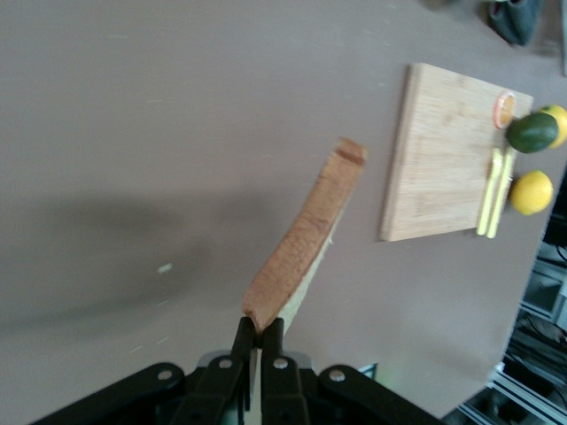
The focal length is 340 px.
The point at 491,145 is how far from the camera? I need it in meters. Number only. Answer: 0.56
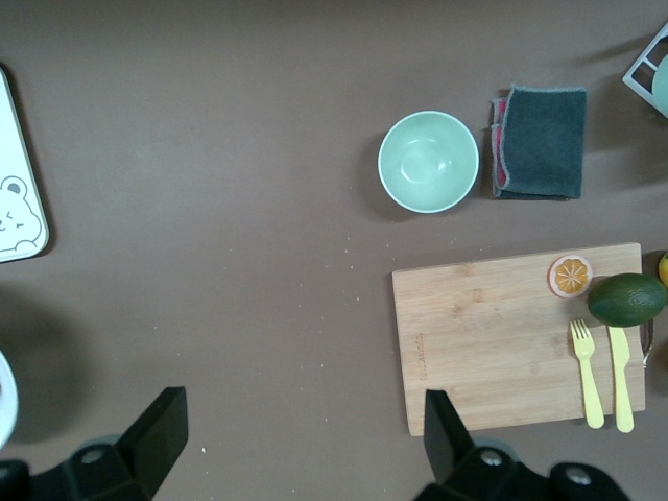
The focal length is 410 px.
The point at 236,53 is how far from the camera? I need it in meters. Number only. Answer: 0.52
